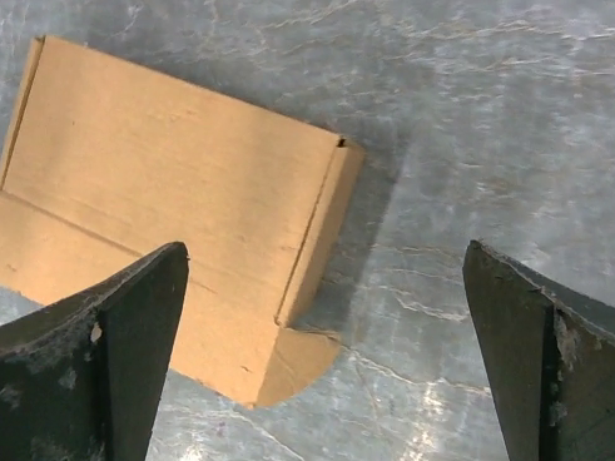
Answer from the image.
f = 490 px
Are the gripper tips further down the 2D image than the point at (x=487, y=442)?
no
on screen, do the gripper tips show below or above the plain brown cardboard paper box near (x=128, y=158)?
below
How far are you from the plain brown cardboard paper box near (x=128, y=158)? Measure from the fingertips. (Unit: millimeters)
144 mm
